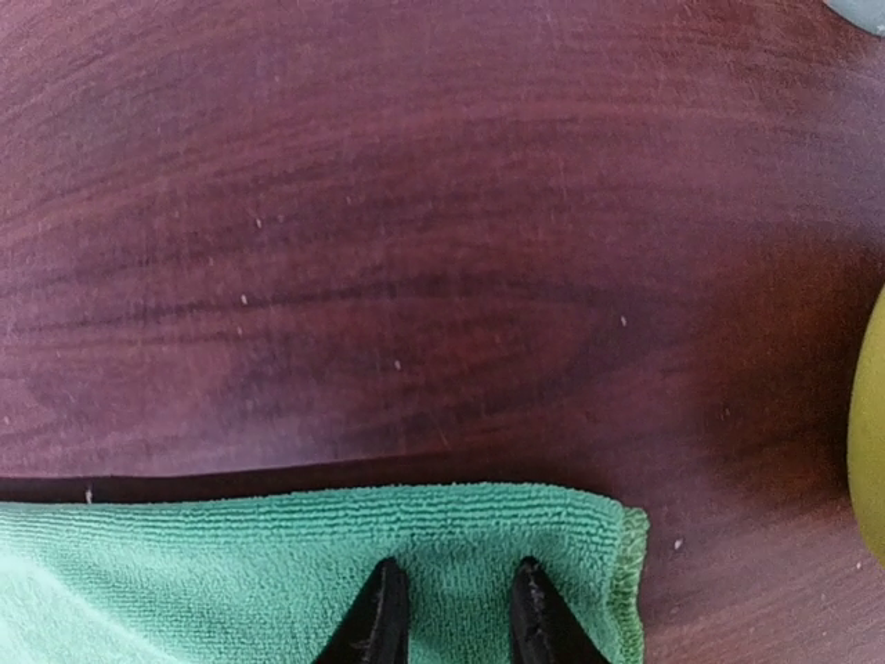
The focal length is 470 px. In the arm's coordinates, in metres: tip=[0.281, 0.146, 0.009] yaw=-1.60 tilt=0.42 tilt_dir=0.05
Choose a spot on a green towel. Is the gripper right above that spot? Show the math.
Green towel: pixel (246, 580)
Going straight down, the gripper lands at: (457, 580)
Offset right in the image ≈ -0.048 m
Offset up in the image ≈ -0.001 m
Image right, in the arm's axes = (cos(yaw), sin(yaw)) = (cos(-1.60), sin(-1.60)) = (-0.029, -1.000)
Image up, in the arm's axes = (-sin(yaw), cos(yaw)) = (1.000, -0.029)
Move = offset right × image right + offset up × image up = -0.048 × (-0.029, -1.000) + (-0.001) × (1.000, -0.029) = (0.000, 0.048) m
New position = tip + move = (0.281, 0.146) + (0.000, 0.048) = (0.281, 0.194) m
Length of the move = √(0.000² + 0.048²) = 0.048 m
Lined up (within 0.02 m)? 0.048 ≥ 0.02, so no
